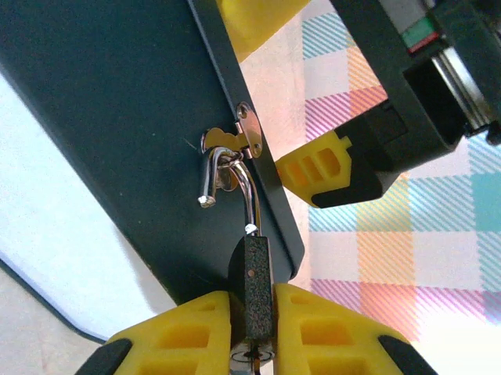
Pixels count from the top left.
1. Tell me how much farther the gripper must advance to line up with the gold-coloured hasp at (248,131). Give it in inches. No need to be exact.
2
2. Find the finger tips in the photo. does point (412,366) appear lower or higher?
lower
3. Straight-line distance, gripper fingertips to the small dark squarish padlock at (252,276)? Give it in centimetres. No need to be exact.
2
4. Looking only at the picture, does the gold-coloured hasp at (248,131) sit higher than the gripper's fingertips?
yes
